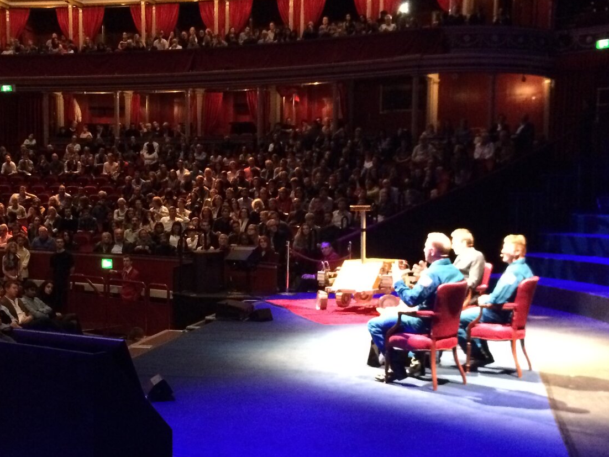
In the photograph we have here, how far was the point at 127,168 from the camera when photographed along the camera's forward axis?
71.1ft

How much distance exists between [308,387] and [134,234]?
29.7 feet

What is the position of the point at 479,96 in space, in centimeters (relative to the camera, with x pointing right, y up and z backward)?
(454, 340, -2373)

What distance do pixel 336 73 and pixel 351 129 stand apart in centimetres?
211

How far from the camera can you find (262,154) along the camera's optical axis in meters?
20.8

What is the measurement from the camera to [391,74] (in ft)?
71.9

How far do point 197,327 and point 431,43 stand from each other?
12294 millimetres

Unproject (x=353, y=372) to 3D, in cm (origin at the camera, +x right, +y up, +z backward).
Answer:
(45, -131, -820)

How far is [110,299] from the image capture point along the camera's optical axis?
15125 mm

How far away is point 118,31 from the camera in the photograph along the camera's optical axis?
2922cm

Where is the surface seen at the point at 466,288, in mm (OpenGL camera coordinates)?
(1323, -496, -7407)

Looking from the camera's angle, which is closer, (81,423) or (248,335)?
(81,423)

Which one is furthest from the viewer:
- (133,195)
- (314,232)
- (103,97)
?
(103,97)

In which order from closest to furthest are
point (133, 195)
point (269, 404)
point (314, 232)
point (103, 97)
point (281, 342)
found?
1. point (269, 404)
2. point (281, 342)
3. point (314, 232)
4. point (133, 195)
5. point (103, 97)

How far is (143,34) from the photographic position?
1110 inches

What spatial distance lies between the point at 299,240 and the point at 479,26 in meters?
8.56

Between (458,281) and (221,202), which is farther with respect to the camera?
(221,202)

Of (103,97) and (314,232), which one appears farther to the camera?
(103,97)

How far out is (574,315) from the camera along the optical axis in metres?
11.5

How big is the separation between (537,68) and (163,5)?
488 inches

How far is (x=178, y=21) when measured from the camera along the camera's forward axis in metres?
28.6

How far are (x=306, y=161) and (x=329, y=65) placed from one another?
4.21m

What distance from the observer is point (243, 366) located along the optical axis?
27.8 ft
